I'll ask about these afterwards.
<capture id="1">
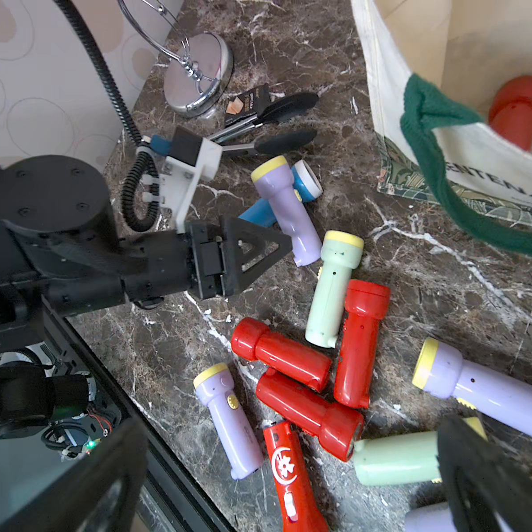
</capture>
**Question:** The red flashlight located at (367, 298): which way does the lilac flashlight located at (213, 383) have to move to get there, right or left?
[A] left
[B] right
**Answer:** [B]

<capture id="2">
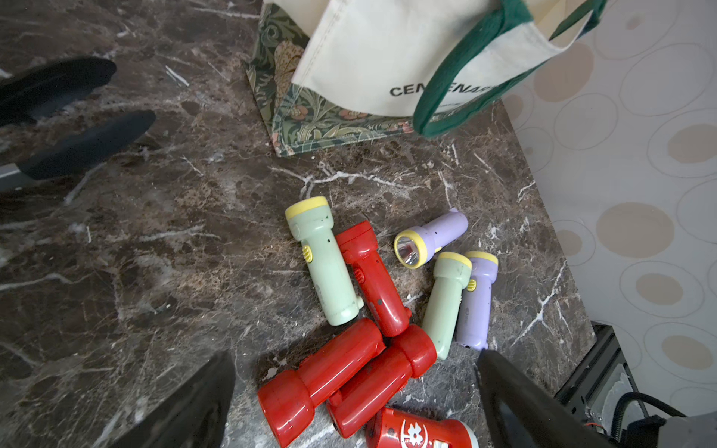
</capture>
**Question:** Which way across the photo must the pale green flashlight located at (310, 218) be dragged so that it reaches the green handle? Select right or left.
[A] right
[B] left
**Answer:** [A]

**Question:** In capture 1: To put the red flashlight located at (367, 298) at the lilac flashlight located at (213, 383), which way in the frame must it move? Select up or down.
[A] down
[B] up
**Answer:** [A]

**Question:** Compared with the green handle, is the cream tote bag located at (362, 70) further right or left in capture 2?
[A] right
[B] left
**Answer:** [B]

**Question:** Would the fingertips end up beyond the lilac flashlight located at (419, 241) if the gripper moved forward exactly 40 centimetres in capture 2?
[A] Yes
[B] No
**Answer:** [A]

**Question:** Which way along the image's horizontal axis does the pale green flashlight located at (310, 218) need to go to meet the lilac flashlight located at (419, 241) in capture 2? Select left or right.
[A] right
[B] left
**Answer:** [A]

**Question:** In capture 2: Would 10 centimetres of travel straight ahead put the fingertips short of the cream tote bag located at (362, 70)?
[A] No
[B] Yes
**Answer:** [B]

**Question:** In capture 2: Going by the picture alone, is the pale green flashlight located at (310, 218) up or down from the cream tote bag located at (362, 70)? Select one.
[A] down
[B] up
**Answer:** [A]

